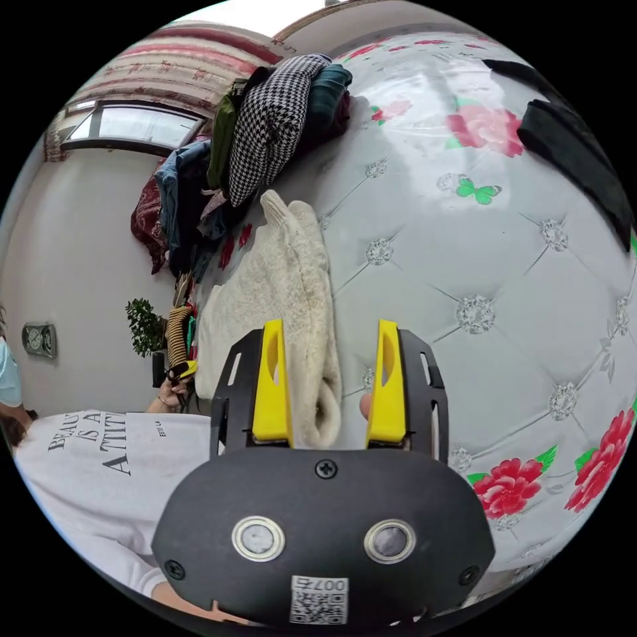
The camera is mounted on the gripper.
Pixel column 188, row 353 sits 85.3 cm from the camera.
Pixel column 407, row 407 sits 6.5 cm from the camera.
The scene depth at pixel column 243, row 397 is 7.1 cm.
